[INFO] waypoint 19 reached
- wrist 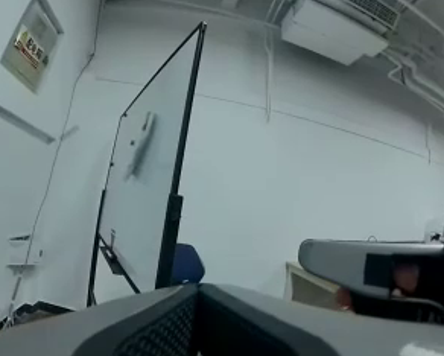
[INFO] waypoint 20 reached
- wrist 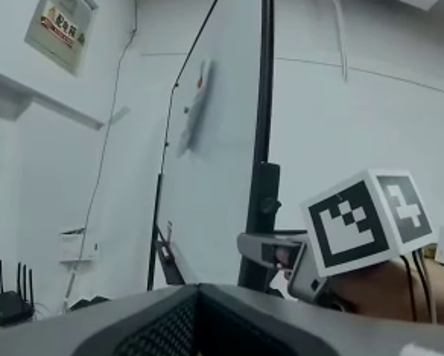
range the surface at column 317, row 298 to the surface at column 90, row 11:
6.1 ft
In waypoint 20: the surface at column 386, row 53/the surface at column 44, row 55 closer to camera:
the surface at column 44, row 55
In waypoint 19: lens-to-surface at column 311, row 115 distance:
7.5 ft
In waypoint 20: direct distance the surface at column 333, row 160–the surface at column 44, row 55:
6.4 ft
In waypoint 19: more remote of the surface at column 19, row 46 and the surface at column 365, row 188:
the surface at column 365, row 188
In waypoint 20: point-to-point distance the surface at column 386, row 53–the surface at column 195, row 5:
5.5 ft
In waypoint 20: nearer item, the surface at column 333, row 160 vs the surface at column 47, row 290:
the surface at column 47, row 290
